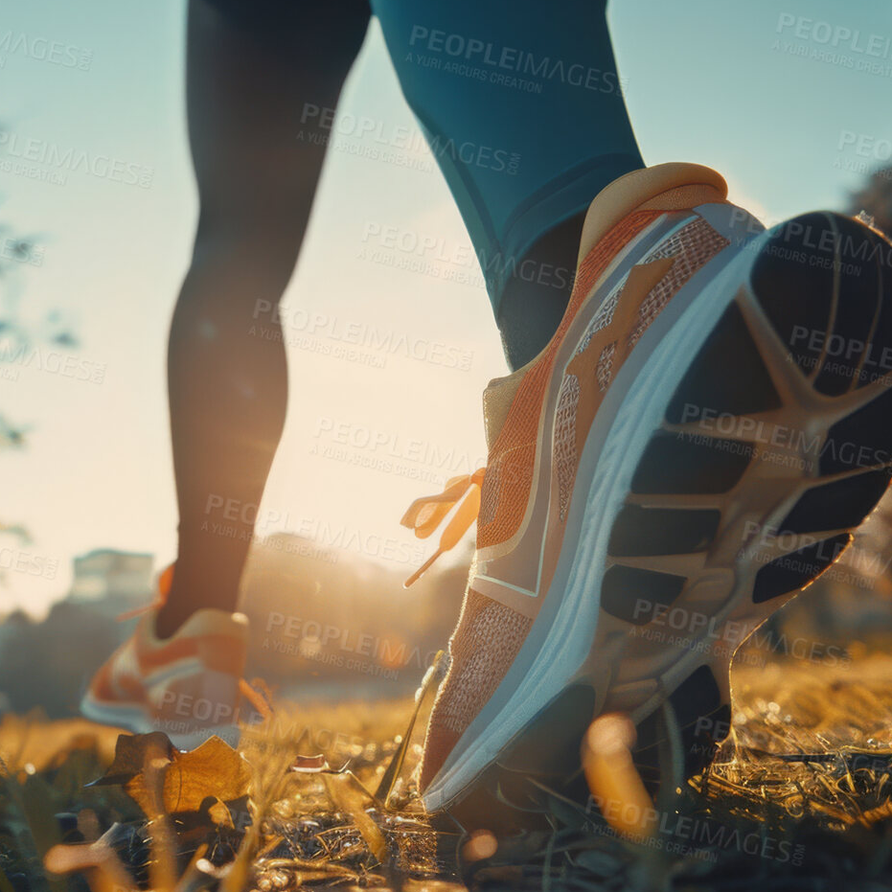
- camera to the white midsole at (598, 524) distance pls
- Around 36.2 cm
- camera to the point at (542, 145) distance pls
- Around 42.3 cm
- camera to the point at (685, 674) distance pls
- Around 35.8 cm
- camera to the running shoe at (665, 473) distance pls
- Around 33.8 cm
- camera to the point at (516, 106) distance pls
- Around 42.9 cm
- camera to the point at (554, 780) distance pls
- Around 35.5 cm
